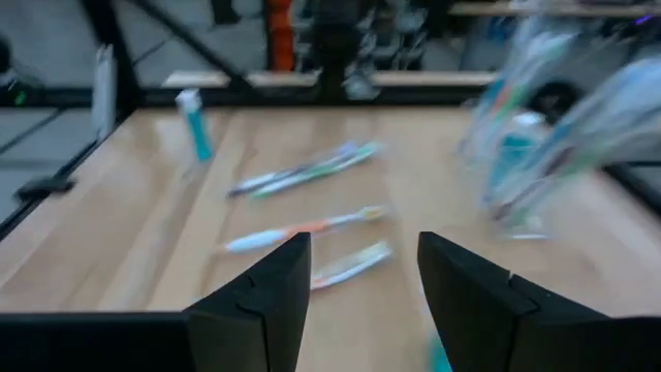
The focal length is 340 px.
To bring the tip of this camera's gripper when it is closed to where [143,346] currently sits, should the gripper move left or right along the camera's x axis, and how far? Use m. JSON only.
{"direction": "left", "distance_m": 0.031}

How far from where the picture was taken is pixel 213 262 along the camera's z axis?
32.7 centimetres

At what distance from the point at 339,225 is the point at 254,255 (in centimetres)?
9.6

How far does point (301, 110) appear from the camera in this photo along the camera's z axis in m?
0.602

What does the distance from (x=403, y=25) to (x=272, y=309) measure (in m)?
2.229

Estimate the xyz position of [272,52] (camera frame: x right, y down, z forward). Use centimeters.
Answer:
(-44.6, -101.0, 248.1)

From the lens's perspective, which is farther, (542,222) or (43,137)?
(43,137)

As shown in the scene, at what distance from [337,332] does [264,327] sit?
0.763 feet

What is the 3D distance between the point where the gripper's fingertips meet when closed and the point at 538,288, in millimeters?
53

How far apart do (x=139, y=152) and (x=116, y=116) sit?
0.416 ft

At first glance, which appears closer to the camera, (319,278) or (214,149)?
(319,278)

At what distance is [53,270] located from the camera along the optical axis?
0.317 metres

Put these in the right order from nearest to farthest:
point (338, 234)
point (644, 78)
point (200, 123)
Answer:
point (644, 78)
point (338, 234)
point (200, 123)

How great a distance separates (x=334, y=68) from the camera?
58.1cm

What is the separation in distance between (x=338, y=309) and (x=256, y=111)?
41.7cm

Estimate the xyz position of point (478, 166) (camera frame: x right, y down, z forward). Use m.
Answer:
(0.192, -0.027, 0.435)

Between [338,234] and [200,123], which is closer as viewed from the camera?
[338,234]

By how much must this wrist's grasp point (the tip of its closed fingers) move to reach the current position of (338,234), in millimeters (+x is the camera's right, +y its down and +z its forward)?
(-4, 31, 249)

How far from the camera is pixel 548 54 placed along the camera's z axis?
0.384 metres

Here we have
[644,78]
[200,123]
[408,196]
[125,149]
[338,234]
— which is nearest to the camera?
[644,78]

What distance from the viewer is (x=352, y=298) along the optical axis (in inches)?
11.66

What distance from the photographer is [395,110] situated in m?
0.602

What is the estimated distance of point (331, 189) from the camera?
0.419m

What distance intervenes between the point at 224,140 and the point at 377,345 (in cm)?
38.1

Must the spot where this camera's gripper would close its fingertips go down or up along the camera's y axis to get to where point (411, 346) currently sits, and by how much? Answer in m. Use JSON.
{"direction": "down", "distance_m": 0.107}

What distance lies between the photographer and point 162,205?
39.5cm

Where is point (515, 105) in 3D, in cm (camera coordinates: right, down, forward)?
(22.8, -10.1, 41.1)
